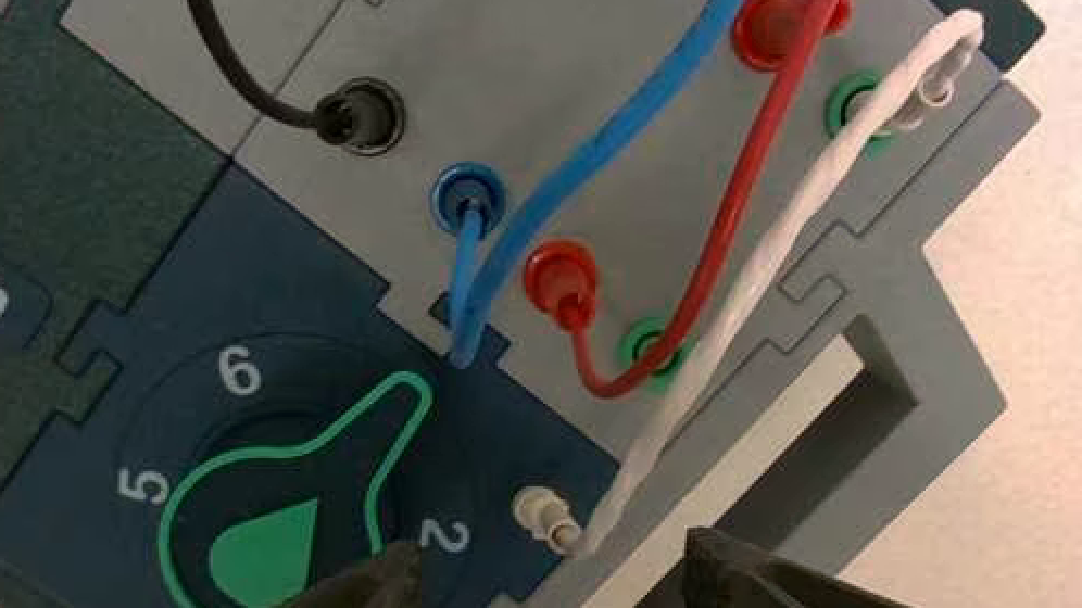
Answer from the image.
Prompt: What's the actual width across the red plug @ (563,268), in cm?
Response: 1.4 centimeters.

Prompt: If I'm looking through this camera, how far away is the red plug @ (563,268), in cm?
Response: 16.9 centimeters.

